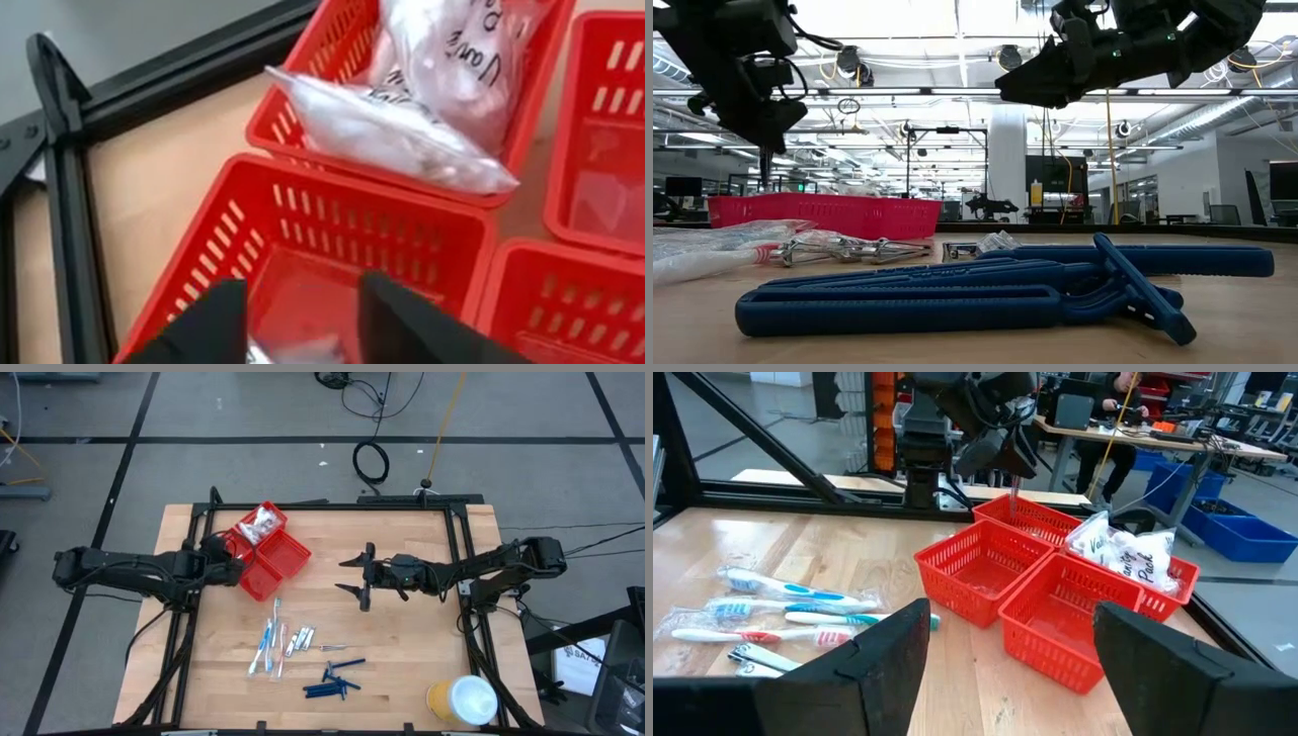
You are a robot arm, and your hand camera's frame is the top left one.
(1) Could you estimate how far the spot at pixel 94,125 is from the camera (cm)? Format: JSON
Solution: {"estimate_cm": 31.8}
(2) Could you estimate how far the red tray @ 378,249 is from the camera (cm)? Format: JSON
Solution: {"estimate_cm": 23.4}
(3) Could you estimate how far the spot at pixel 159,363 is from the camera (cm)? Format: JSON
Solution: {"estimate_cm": 6.4}
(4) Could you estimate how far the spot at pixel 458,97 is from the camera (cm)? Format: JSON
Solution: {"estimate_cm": 23.8}
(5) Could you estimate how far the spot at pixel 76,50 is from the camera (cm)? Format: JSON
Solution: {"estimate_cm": 186.5}
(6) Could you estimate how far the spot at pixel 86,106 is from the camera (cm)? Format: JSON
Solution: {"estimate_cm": 32.3}
